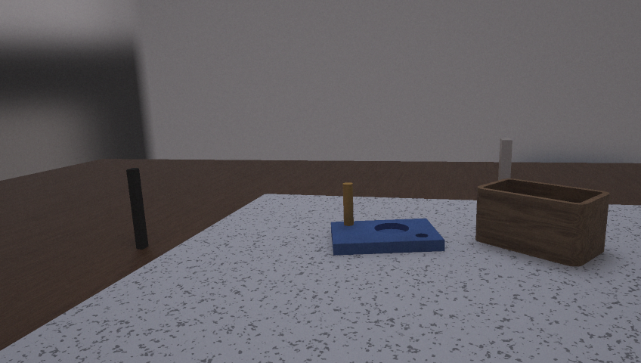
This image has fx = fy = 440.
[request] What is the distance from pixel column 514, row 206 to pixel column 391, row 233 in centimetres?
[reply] 13
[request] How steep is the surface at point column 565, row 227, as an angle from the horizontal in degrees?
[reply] 90
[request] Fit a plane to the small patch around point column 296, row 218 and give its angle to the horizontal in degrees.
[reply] 0
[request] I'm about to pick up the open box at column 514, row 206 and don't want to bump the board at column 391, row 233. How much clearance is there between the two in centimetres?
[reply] 4
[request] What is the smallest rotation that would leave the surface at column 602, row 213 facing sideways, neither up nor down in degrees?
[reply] 0
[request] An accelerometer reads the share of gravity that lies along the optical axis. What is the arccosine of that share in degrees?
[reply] 78
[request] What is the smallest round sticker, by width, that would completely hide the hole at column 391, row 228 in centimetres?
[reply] 4
